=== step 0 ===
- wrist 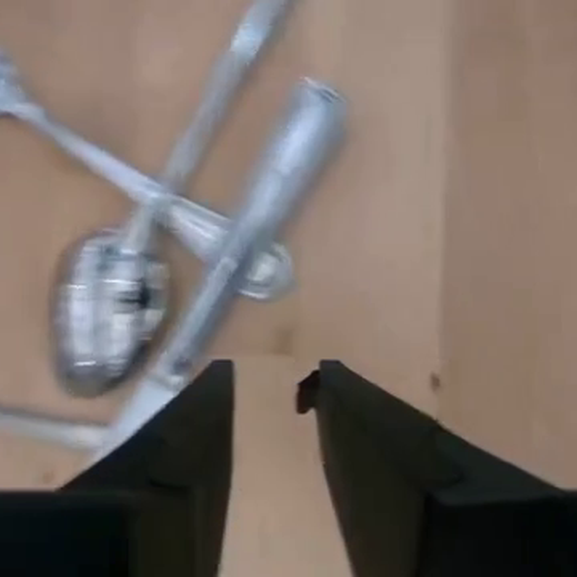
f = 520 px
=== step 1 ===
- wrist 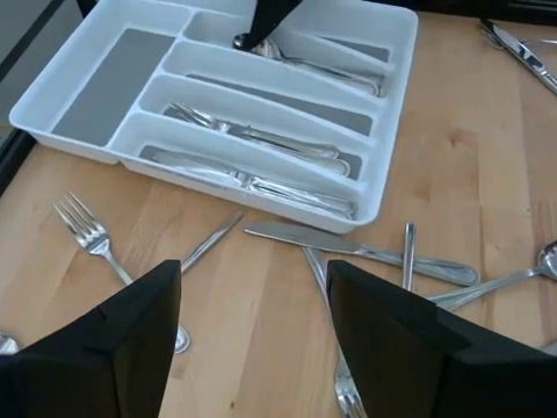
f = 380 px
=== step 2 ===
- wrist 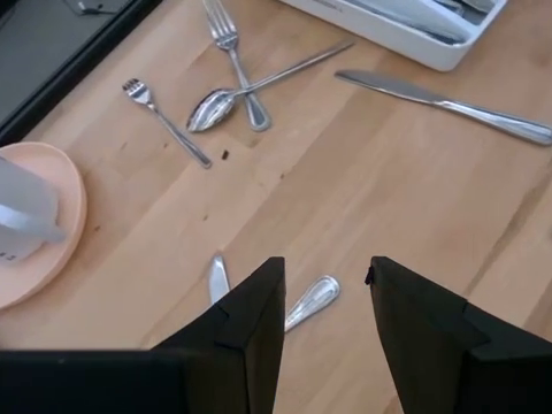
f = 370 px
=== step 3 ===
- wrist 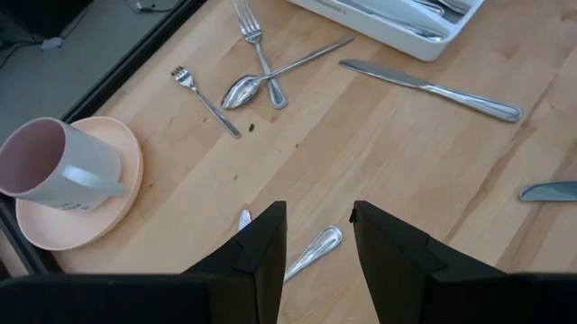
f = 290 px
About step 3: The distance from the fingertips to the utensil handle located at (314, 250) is 212 millimeters.
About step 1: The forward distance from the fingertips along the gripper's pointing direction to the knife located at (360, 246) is 227 millimeters.
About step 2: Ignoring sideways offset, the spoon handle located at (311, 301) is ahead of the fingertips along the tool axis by 172 millimeters.
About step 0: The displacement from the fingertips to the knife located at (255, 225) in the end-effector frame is 3 millimeters to the left, 17 millimeters up and 79 millimeters forward.
